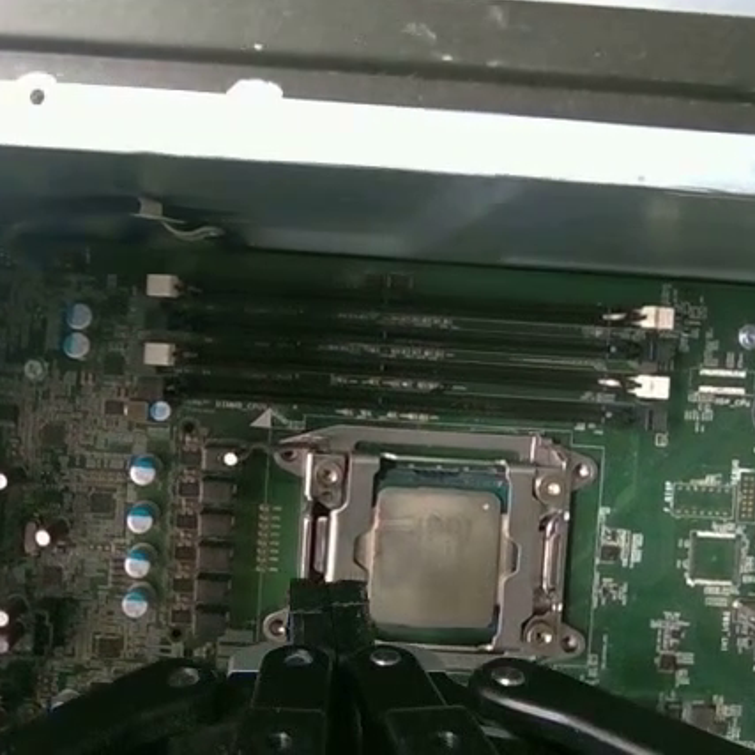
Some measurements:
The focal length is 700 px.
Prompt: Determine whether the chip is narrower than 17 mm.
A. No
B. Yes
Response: A

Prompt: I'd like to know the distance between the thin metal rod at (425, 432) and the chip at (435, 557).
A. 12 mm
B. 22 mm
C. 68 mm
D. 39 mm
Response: D

